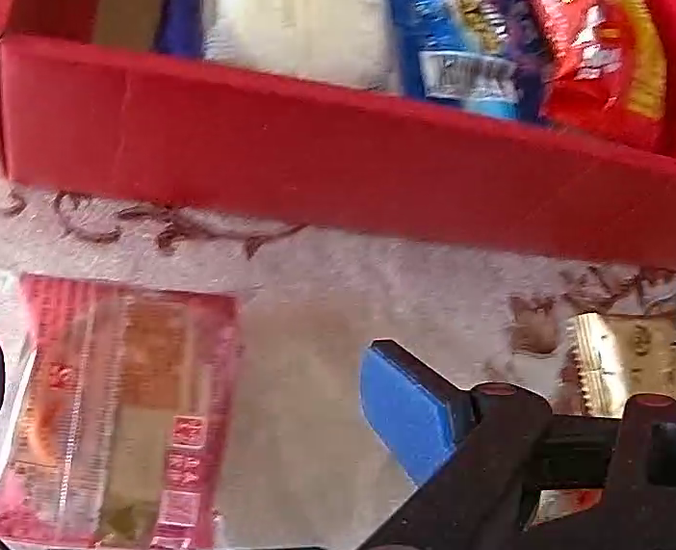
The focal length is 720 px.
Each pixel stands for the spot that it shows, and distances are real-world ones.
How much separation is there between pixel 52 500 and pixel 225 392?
5.2 cm

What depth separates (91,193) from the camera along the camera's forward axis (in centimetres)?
20.8

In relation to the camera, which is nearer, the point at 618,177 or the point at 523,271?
the point at 618,177

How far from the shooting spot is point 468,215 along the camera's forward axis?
22.8cm

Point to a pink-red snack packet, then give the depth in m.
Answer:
(120, 421), 0.166 m

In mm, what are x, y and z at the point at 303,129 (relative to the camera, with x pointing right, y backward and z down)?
(-8, -180, -37)

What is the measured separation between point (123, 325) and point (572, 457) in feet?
0.379

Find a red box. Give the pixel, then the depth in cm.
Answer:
[342,152], 19.2 cm

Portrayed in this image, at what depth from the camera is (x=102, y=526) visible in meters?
0.158

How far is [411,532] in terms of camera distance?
0.072m

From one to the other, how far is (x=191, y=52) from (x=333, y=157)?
70mm

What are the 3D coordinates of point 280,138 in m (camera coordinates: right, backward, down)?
(-0.015, -0.184, -0.035)

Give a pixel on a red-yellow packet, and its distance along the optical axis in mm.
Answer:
(598,38), 240 mm

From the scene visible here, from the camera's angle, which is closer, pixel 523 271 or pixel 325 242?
pixel 325 242

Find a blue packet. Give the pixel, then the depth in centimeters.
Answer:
(455, 16), 23.4 centimeters

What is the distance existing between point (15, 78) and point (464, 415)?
127 millimetres

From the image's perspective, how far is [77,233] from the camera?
205 mm

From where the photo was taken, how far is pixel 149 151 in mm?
189

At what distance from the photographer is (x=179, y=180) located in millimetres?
203

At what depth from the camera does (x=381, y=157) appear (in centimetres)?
19.5
